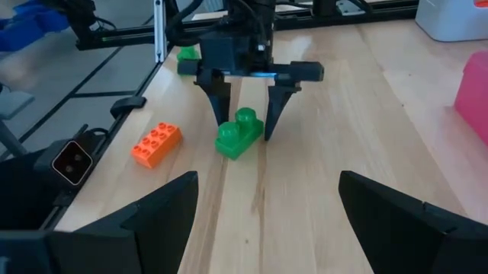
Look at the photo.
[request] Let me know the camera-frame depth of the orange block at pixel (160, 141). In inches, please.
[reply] about 12.5 inches
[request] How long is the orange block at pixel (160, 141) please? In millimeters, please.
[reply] about 64 millimeters
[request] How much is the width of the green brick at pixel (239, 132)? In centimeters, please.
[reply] about 4.1 centimeters
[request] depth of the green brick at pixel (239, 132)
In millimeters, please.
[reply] about 301 millimeters
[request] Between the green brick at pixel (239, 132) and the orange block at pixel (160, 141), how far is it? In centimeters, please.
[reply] about 10.4 centimeters
